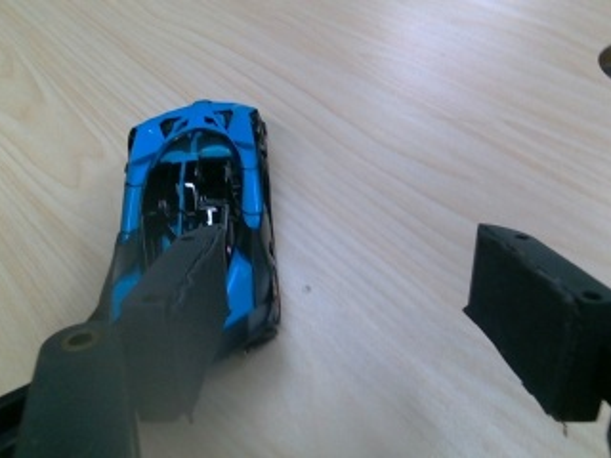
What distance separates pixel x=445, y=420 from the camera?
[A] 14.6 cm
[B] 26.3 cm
A
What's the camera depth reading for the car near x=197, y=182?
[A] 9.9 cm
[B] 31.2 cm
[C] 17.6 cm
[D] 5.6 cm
C
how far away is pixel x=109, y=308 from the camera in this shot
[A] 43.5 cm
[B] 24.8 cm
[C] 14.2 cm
C
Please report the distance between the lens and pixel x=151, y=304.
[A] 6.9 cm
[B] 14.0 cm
A
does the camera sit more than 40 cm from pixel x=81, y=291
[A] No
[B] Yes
A
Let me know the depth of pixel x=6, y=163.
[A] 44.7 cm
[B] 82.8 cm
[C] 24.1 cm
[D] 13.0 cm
C
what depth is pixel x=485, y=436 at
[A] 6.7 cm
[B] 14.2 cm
B
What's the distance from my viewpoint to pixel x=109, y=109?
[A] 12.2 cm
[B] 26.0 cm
B
